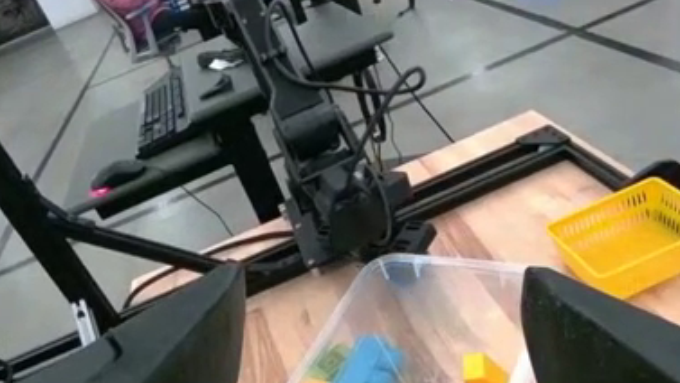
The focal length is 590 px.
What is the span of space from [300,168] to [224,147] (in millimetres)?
674

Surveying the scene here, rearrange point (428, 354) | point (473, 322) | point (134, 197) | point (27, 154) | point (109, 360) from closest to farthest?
point (109, 360) < point (473, 322) < point (428, 354) < point (134, 197) < point (27, 154)

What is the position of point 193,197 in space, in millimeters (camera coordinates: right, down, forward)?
(-778, 33, 3103)

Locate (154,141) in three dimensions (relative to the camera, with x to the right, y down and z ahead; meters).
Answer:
(-0.426, -0.114, 1.334)

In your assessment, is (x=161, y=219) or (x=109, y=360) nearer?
(x=109, y=360)

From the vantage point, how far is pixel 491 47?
3550 millimetres

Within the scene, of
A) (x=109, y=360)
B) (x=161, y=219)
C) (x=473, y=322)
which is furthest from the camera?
(x=161, y=219)

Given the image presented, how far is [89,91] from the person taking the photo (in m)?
4.812

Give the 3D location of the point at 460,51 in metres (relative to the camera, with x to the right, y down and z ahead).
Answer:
(0.754, -0.876, 3.680)

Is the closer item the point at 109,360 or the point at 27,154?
the point at 109,360

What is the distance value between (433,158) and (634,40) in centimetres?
256.2

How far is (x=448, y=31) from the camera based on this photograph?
158.67 inches

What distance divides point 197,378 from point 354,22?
1393 millimetres

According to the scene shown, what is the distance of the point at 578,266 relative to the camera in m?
0.669

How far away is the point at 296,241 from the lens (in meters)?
0.919

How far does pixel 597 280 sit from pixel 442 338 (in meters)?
0.176

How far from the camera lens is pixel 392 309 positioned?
2.141ft

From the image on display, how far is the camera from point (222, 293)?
3.54 inches

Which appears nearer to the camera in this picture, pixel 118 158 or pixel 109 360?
pixel 109 360

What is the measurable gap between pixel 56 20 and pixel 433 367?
6.051 m

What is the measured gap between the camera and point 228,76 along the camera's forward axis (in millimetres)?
1367

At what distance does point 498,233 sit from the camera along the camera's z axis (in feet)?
2.652

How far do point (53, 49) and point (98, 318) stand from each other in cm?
562.4
